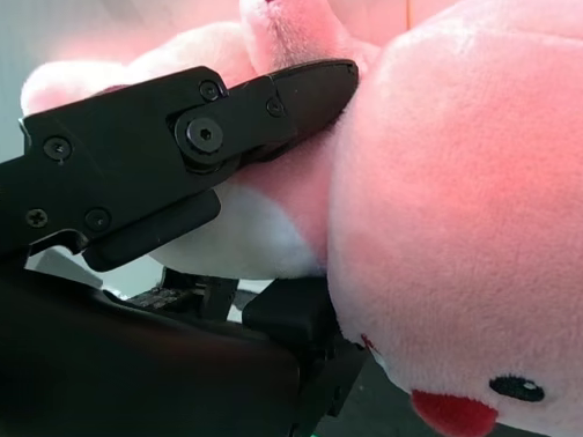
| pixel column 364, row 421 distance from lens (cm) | 73.2 |
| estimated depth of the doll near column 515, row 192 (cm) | 6.9 |
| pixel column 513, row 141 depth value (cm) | 7.1 |
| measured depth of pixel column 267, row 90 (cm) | 8.8 |
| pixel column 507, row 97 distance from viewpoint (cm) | 7.3 |
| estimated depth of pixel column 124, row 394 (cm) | 6.0 |
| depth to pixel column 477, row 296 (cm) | 7.2 |
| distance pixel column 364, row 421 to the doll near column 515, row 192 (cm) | 75.1 |
